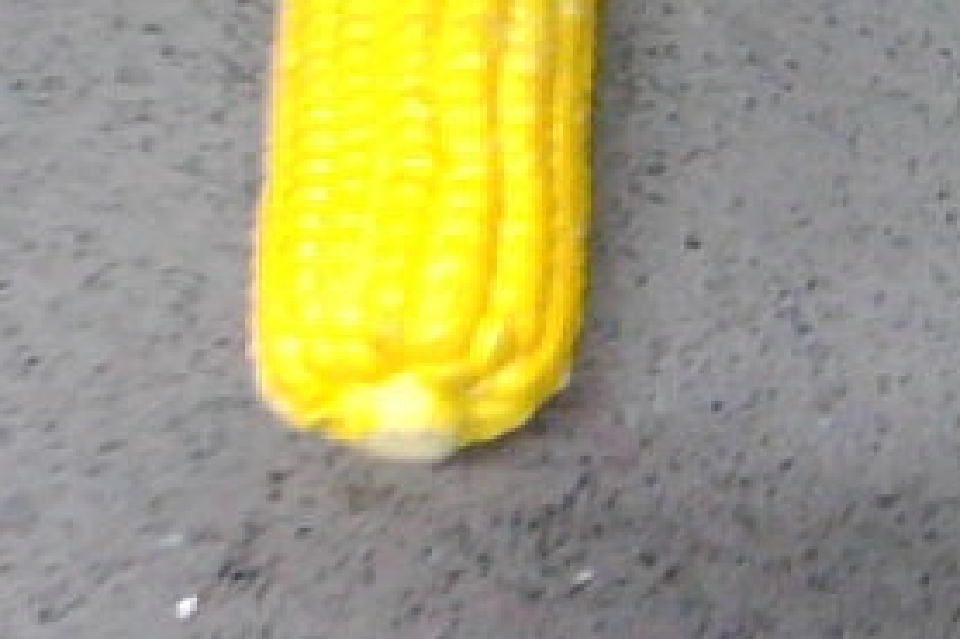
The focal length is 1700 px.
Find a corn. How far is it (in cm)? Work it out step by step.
Pixel: (423, 226)
Edge pixels: (272, 71), (589, 92)
Span in the image = sqrt((589 - 272)**2 + (92 - 71)**2) = 318 px
Real span ~ 4.7 cm
Depth = focal length * real span / span in the image = 1700 * 4.7 / 318 = 25.1 cm
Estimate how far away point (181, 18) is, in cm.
29.5
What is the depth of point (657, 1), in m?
0.299
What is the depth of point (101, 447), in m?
0.276
